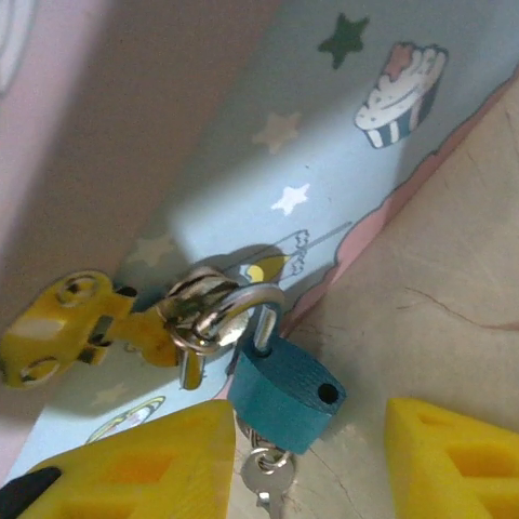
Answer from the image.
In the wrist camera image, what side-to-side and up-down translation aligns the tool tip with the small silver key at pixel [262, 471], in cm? left by 1.2 centimetres, down by 3.3 centimetres
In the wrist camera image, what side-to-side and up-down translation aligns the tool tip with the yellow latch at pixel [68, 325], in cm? left by 3.4 centimetres, up by 3.8 centimetres
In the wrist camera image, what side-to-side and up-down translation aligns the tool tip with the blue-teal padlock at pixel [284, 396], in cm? left by 0.5 centimetres, up by 0.7 centimetres
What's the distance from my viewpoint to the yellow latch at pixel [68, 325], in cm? approximately 5.9 centimetres
